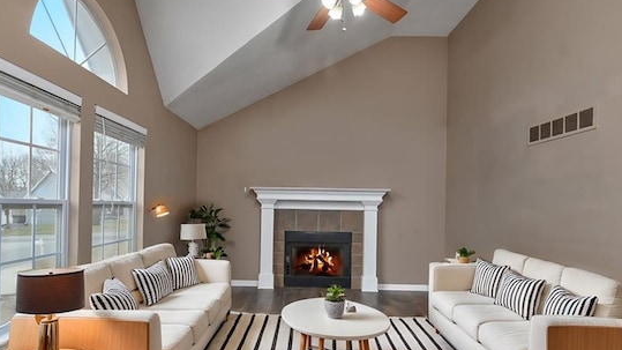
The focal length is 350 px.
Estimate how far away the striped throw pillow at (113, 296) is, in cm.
235.6
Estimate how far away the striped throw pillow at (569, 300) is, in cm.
236.3
